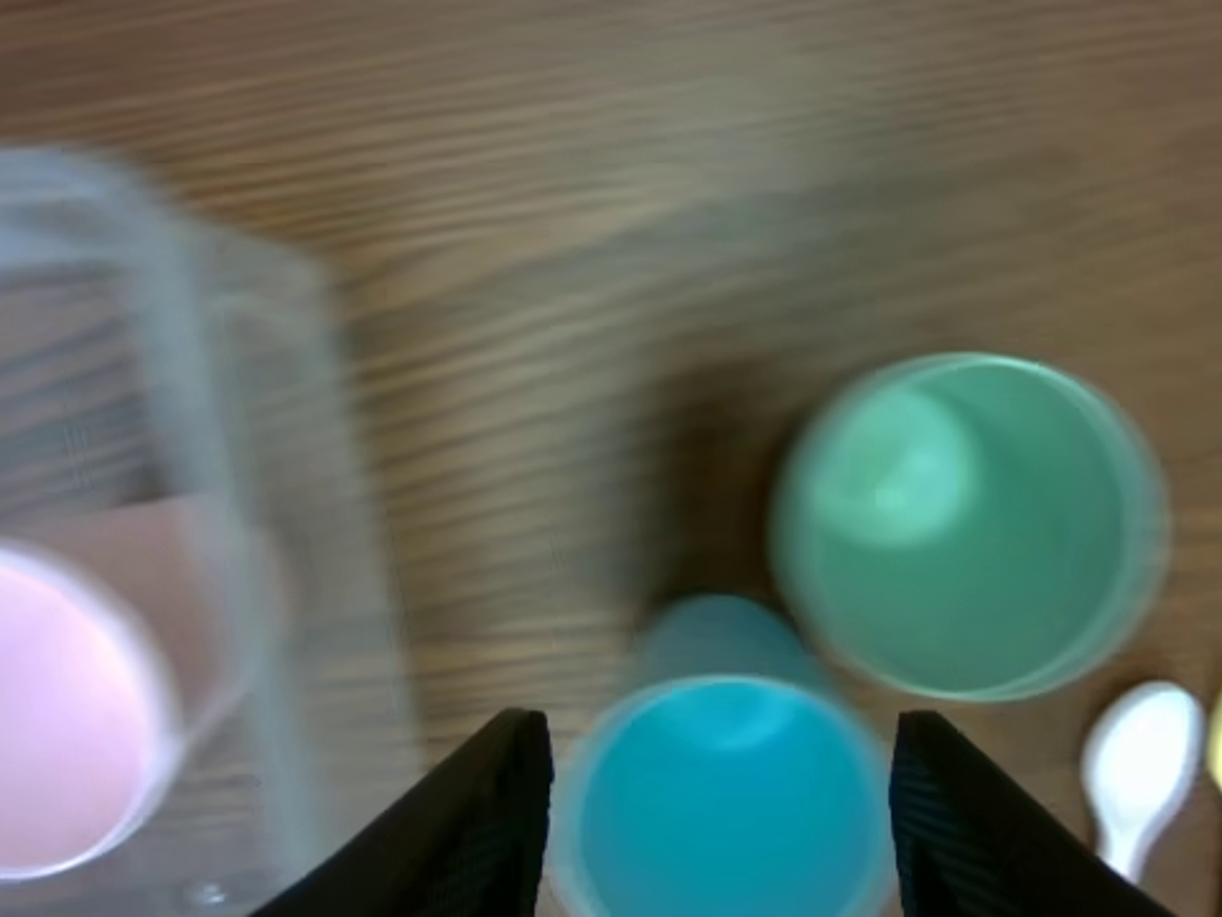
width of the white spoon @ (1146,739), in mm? 36 mm.
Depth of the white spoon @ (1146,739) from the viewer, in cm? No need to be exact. 26 cm.
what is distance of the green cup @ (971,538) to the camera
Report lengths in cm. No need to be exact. 25 cm.
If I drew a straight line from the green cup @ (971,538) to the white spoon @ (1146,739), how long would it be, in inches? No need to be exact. 4 in.
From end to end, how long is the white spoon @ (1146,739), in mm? 55 mm.
